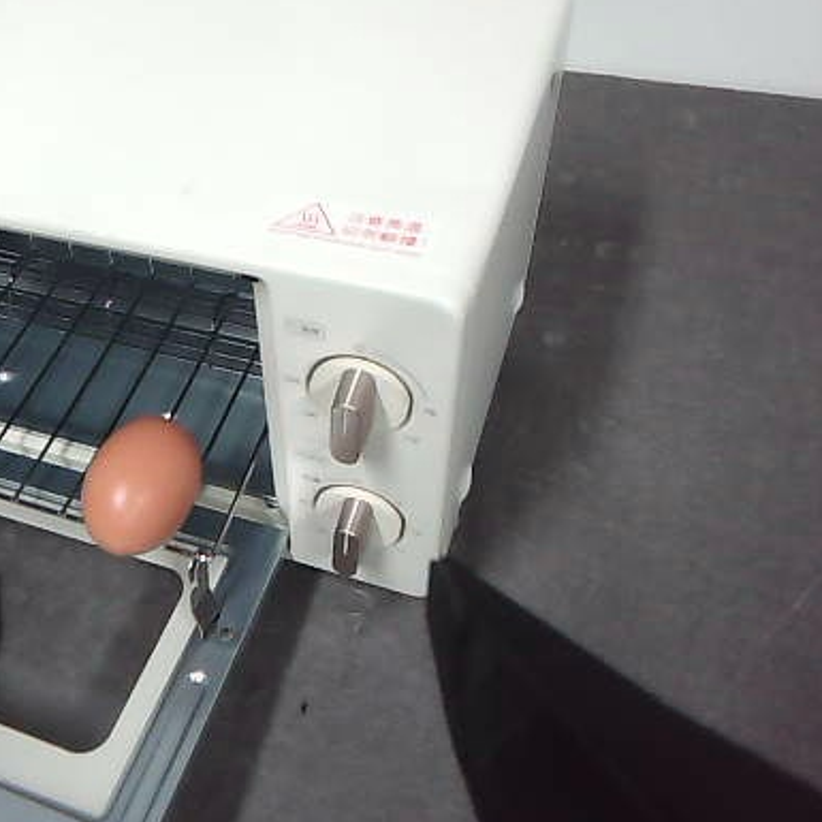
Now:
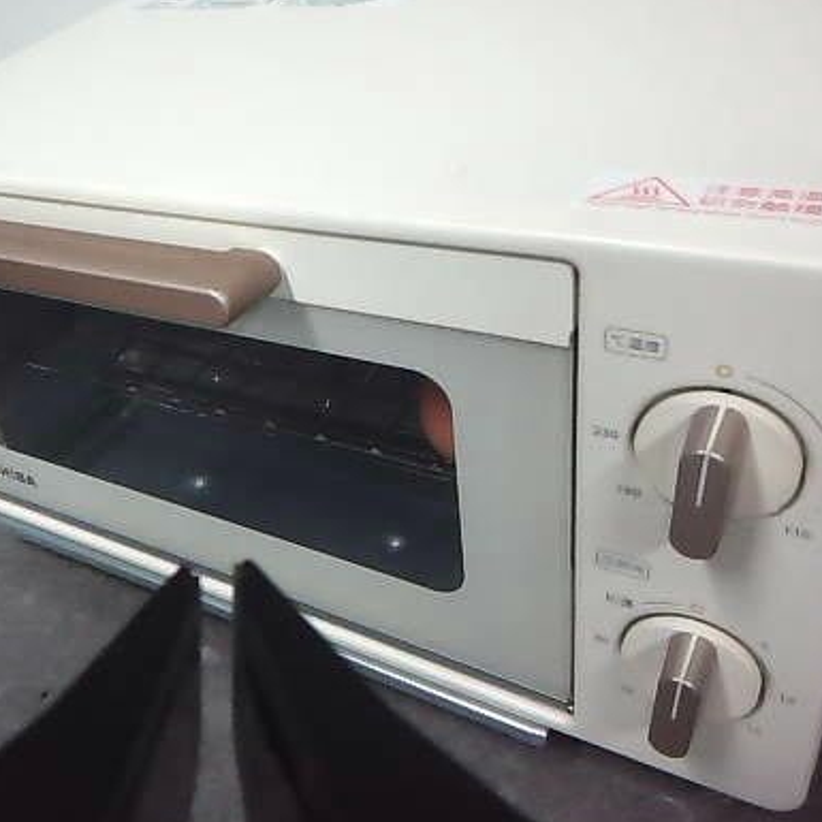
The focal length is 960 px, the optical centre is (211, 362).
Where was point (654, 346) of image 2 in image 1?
[316, 331]
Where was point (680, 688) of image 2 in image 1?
[346, 536]
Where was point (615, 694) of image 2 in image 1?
[315, 534]
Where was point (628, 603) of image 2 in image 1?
[316, 479]
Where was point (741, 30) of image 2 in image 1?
[399, 35]
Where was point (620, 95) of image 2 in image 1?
[304, 108]
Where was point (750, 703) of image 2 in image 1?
[395, 536]
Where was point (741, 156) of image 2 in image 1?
[376, 183]
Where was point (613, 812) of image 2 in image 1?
[321, 604]
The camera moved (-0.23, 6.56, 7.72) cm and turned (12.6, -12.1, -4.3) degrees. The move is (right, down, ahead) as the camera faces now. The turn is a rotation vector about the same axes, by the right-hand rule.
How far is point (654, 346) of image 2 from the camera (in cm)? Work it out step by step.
Match in image 1: (316, 331)
Lens distortion: small
With the camera's turn undone = (316, 331) rotated by (-12.6, 12.1, 4.3) degrees = (528, 565)
Disparity in y = 565 - 346 = 219 px
Pixels from centre = 565 - 362 = 203 px
Depth = (focal length · move down - pixels from centre · move ahead) / disparity = (960 · 6.56 - 203 · 7.72) / 219 = (6297.6 - 1567.16) / 219 = 4730.44 / 219 = 21.6 cm
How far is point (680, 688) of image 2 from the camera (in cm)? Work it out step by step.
Match in image 1: (346, 536)
Lens distortion: small
With the camera's turn undone = (346, 536) rotated by (-12.6, 12.1, 4.3) degrees = (557, 804)
Disparity in x = 557 - 680 = -123 px
Pixels from centre = 557 - 211 = 346 px
Depth = (focal length · move right - pixels from centre · move ahead) / disparity = (960 · (-0.23) - 346 · 7.72) / (-123) = (-220.8 - 2671.12) / (-123) = -2891.92 / (-123) = 23.5 cm
